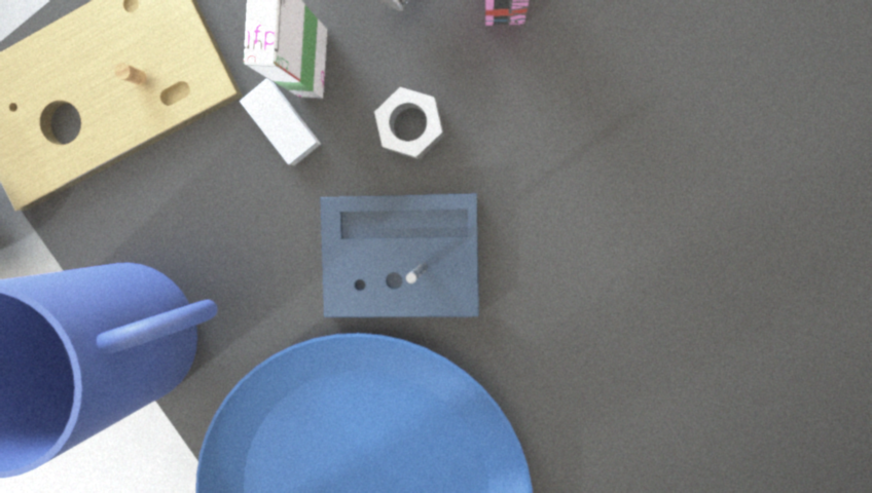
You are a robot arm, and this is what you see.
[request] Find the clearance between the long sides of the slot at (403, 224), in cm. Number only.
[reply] 1.5
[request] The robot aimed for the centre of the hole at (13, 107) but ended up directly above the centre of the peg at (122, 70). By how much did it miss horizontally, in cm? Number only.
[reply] 7.7
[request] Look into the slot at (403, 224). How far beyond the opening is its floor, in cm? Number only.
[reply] 0.4
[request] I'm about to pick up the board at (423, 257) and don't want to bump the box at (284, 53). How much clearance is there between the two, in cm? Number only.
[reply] 5.5
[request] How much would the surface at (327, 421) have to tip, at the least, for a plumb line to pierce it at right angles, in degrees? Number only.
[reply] 0
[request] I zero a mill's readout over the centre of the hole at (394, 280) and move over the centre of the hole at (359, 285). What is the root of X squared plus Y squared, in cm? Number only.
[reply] 1.9
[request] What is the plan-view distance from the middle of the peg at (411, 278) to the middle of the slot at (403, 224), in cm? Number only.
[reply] 2.5
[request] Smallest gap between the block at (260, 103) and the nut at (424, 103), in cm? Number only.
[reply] 3.6
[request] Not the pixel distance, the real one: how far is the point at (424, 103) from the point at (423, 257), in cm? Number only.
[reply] 8.1
